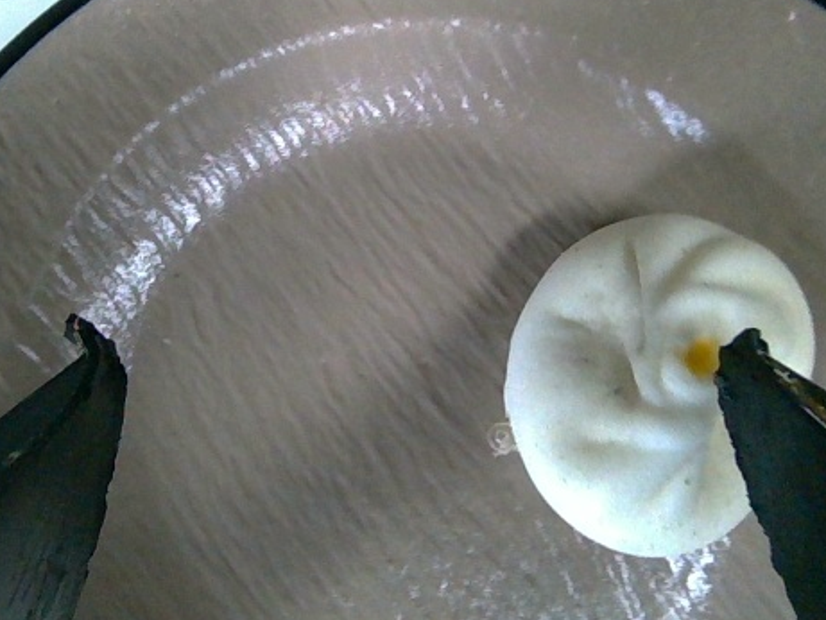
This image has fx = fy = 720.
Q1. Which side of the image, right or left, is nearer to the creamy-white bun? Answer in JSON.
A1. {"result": "right"}

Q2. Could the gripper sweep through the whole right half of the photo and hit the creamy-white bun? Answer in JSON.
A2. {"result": "yes"}

